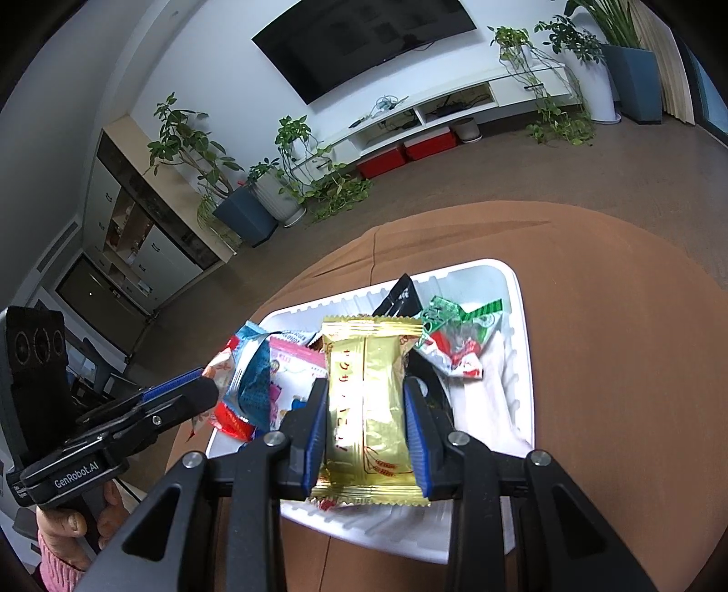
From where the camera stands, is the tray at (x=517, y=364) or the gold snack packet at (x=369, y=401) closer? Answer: The gold snack packet, I think.
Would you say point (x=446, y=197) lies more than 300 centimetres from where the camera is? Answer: No.
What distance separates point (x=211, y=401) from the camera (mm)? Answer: Estimated at 124 millimetres.
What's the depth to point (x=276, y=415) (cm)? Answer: Looks like 15.5 centimetres.
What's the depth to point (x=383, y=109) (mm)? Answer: Roughly 1374 millimetres.
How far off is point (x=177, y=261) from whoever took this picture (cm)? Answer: Estimated at 261.6 centimetres.
